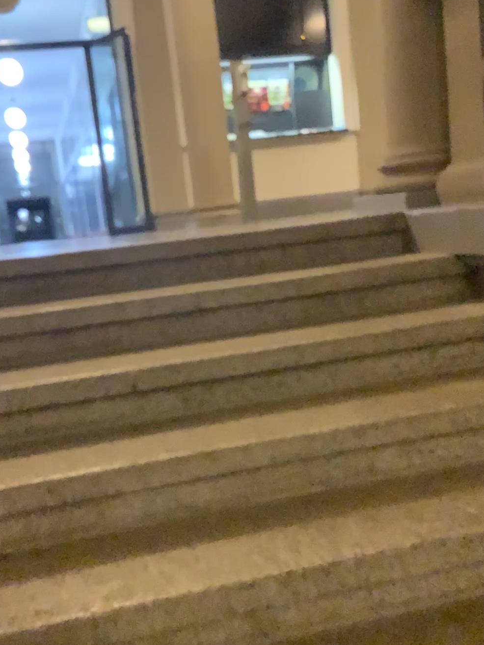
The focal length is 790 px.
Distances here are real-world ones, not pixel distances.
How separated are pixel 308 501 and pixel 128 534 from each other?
0.42 m

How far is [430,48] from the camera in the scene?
323 centimetres

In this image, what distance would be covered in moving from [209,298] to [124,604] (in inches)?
48.6

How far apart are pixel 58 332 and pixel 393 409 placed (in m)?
1.03

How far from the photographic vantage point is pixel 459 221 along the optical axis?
8.05ft

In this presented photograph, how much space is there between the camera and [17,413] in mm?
2008

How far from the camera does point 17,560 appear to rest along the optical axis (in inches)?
64.7

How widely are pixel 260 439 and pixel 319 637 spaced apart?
18.9 inches

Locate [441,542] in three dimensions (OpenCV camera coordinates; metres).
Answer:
(0.40, 0.44, 1.59)

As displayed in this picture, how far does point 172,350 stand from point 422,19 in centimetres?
187

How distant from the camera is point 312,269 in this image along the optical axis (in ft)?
8.67

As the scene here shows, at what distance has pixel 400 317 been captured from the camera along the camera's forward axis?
232 centimetres

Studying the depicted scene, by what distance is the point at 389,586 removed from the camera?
1.58 metres

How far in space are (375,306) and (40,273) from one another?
3.61 ft

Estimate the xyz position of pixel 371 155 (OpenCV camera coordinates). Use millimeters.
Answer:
(549, -708, 3398)

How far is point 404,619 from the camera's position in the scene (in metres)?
1.54

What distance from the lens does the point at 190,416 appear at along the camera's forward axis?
2.06 metres

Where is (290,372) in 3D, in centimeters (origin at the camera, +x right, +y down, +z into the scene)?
(13, 14, 218)
